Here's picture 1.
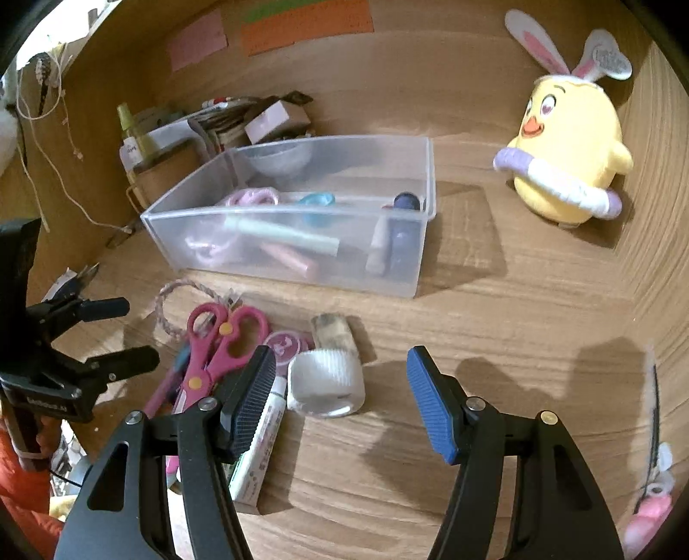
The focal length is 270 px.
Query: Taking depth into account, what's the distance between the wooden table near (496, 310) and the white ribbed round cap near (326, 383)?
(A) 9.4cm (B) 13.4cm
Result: B
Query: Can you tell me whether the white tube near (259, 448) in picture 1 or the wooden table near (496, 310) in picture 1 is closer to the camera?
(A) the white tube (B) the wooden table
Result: A
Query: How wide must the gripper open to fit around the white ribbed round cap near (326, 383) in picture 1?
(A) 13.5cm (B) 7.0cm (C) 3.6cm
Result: C
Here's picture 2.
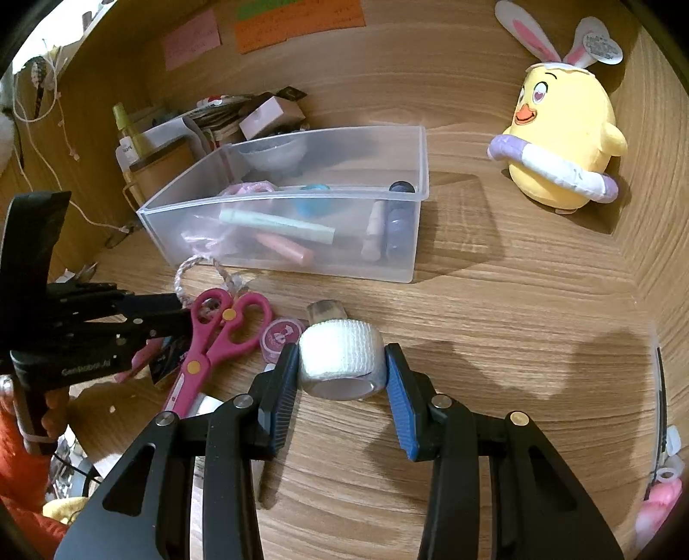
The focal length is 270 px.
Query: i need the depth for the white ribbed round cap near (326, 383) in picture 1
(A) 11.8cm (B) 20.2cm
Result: A
